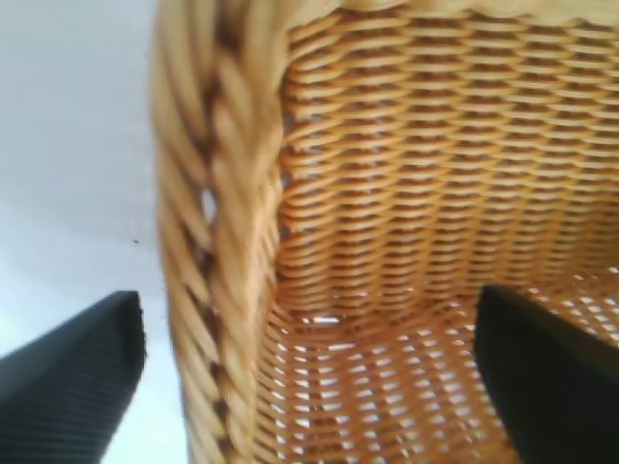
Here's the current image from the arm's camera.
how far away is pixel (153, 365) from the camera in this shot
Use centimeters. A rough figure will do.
~22 cm
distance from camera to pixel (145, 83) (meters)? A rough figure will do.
~0.16 m
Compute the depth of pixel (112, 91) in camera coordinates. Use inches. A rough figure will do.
~6 in
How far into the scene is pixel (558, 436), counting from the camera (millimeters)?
~90 mm
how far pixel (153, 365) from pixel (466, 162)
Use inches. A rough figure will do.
~6 in
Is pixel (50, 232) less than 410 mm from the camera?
yes
